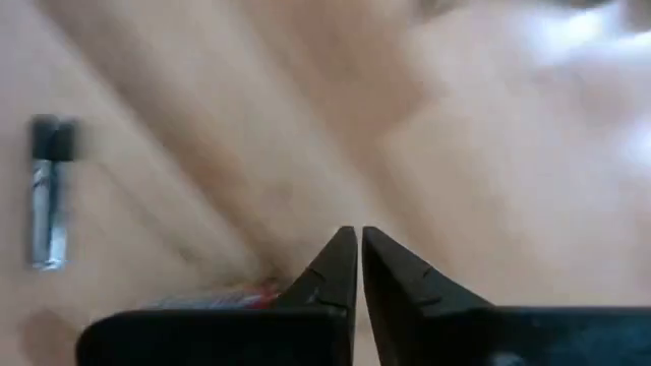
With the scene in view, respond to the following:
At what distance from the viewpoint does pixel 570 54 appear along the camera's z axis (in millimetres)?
142

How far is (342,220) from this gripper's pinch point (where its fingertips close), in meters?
0.02

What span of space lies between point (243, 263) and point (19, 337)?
75 millimetres

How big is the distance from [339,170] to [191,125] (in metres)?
0.06

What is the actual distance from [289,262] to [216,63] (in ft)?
0.25

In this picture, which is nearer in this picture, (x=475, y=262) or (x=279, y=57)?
(x=279, y=57)

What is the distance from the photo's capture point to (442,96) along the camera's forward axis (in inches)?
5.20

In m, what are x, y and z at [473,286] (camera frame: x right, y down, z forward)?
(0.064, 0.046, 0.147)

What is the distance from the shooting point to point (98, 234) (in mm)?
111

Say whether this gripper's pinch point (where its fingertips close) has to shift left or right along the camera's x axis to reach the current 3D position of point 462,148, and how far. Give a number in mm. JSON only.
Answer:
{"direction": "right", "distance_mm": 44}

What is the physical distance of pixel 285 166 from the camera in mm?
122

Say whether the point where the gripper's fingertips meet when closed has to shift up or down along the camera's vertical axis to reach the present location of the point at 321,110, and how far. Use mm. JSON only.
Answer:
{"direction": "up", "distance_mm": 46}

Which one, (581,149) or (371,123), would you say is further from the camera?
(581,149)

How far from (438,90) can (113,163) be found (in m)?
0.12

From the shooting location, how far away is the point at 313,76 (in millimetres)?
120

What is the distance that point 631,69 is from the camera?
5.93 inches

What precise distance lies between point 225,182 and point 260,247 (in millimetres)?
28

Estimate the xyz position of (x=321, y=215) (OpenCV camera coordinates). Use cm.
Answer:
(-0.4, 1.2, 12.7)

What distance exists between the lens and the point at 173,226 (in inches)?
4.56

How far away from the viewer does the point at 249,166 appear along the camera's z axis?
119 mm

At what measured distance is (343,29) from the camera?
12.0 centimetres

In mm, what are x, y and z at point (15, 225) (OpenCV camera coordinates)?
(-101, 13, 105)

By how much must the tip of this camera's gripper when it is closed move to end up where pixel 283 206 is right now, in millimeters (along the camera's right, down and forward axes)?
(-28, -10, 15)

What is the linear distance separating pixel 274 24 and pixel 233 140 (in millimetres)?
43

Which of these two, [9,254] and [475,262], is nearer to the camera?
[9,254]
